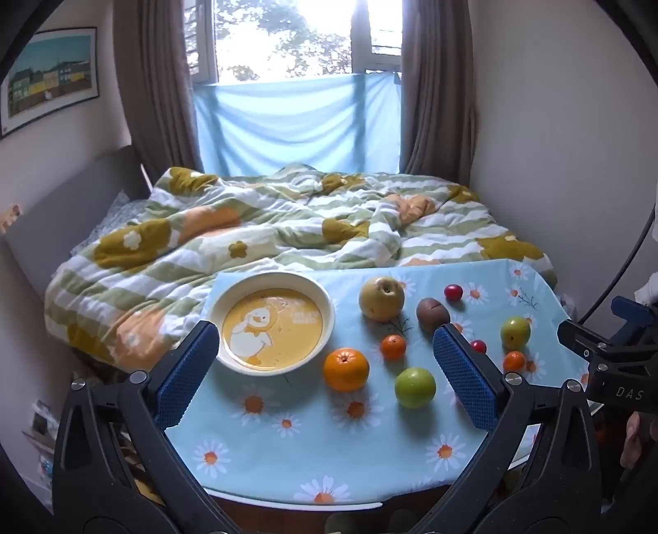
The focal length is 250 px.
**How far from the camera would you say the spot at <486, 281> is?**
43.7 cm

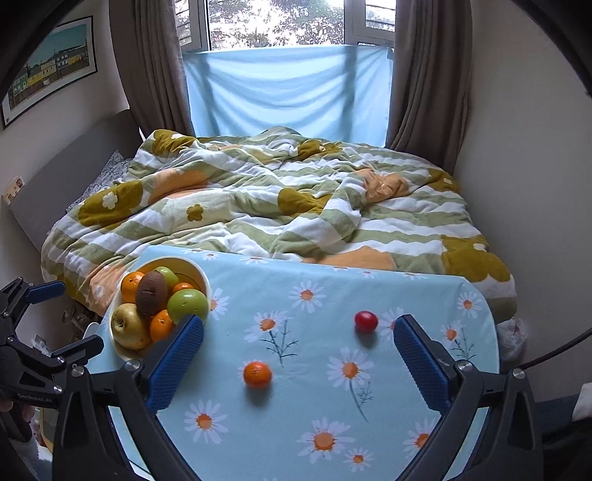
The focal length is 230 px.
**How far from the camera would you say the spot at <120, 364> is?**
25.4 cm

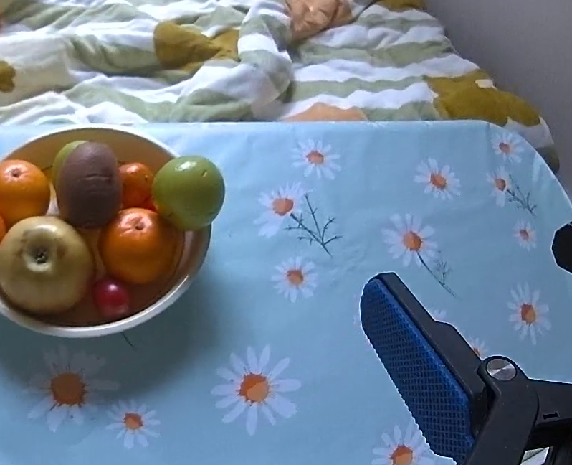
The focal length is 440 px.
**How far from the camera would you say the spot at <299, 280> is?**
37.2 cm

